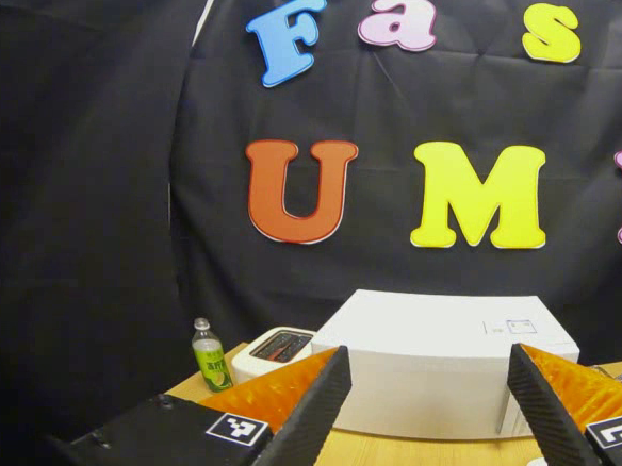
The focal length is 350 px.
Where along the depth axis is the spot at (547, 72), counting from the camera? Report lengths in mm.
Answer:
approximately 628 mm
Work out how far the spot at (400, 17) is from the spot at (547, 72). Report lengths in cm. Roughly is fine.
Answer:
approximately 46 cm
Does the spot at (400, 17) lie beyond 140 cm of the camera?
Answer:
no
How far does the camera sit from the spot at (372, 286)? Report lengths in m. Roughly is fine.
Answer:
approximately 0.83 m
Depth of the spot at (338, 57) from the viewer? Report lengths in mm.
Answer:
approximately 836 mm
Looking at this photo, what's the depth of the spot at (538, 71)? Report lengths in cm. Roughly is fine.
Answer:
approximately 64 cm
